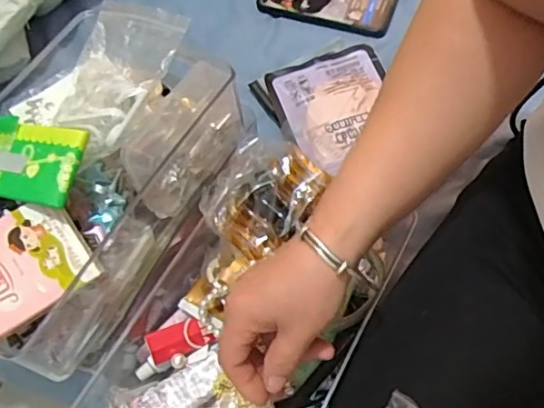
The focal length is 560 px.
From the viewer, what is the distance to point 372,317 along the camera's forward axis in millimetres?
397

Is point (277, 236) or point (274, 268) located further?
point (277, 236)

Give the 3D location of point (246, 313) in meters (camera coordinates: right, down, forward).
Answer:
(-0.015, 0.067, 0.344)

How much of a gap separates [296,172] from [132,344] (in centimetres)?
18.8

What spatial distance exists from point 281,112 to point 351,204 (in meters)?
0.248

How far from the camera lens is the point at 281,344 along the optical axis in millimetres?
351

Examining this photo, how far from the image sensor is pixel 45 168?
0.372 metres

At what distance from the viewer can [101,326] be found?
1.357ft

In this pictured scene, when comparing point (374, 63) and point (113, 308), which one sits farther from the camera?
point (374, 63)

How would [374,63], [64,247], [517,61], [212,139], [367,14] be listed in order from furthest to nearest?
1. [367,14]
2. [374,63]
3. [212,139]
4. [64,247]
5. [517,61]

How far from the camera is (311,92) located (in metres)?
0.546

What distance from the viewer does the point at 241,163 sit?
46.2 cm

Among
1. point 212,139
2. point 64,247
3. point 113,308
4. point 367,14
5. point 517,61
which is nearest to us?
point 517,61

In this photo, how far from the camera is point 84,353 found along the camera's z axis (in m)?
0.409

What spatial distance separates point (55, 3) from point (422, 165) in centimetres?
50.5

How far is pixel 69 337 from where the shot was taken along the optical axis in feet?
1.314

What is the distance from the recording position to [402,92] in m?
0.345

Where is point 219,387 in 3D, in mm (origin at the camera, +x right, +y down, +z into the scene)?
(-39, 139, 424)

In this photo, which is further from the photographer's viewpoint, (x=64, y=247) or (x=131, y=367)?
(x=131, y=367)

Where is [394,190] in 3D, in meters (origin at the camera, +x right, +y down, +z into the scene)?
(0.075, -0.008, 0.335)

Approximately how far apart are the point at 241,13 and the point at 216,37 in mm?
47

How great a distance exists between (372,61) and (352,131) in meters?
0.092

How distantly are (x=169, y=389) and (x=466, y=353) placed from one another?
0.224 metres
